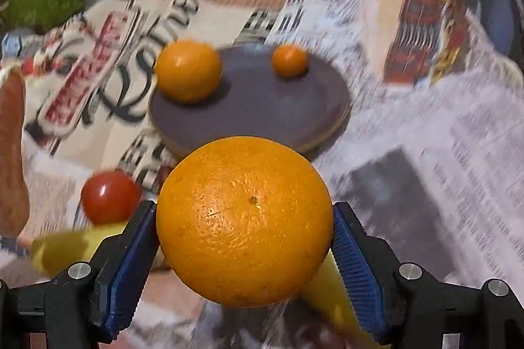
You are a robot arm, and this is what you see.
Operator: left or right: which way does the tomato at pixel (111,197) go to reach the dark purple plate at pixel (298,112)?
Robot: Right.
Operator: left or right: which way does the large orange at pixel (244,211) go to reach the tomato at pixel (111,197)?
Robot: Left.
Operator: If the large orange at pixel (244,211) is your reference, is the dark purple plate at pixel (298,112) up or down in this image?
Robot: Up.
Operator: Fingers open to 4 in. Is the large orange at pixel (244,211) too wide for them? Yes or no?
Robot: No.
